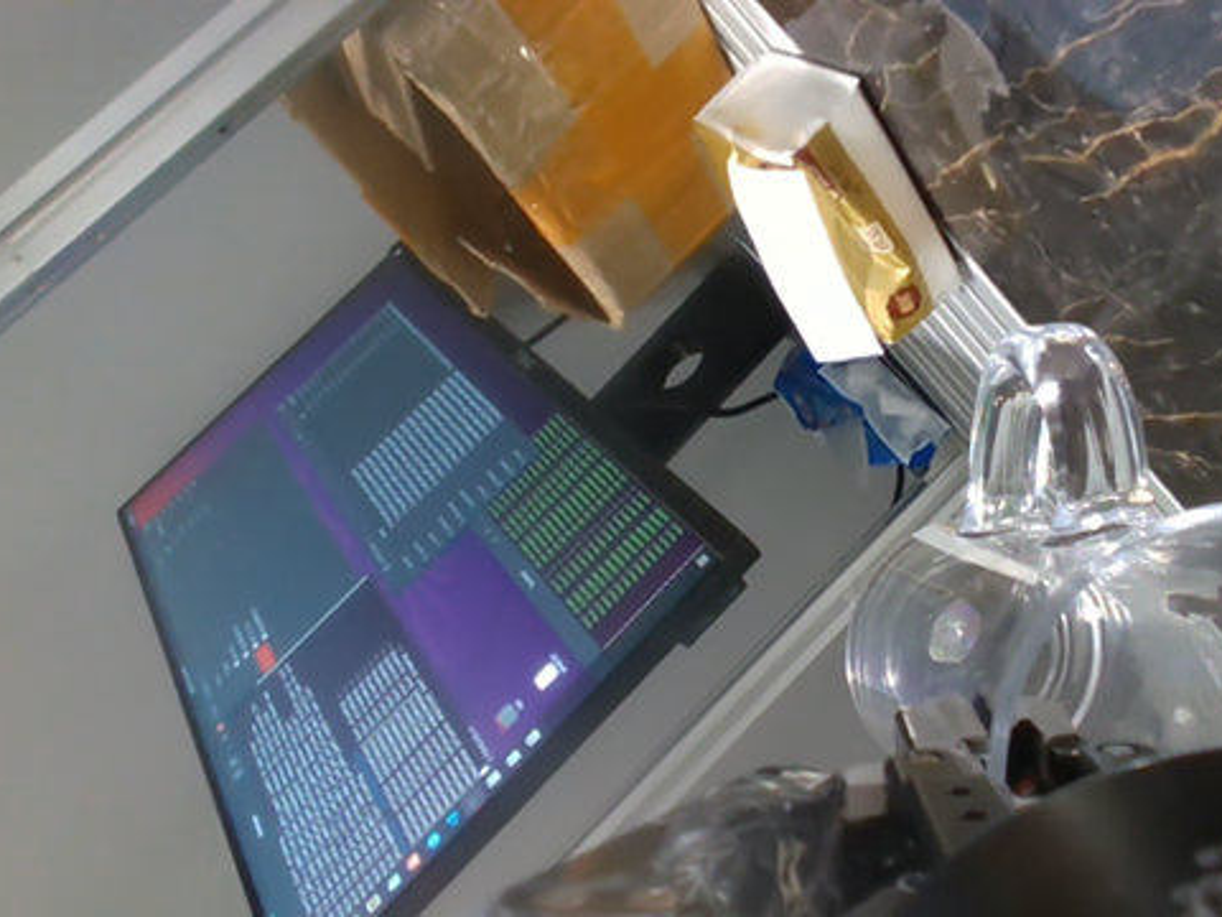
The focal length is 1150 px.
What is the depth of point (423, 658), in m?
0.665
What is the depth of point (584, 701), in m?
0.592
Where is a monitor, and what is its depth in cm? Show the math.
Position in the image: (428, 564)
Edges: (207, 771), (583, 398)
Span in the image = sqrt((583 - 207)^2 + (771 - 398)^2) = 530 px
True span ≈ 31.9 cm
Depth = focal length * true span / span in the image = 1150 * 31.9 / 530 = 69.2 cm
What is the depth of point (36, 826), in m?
0.954
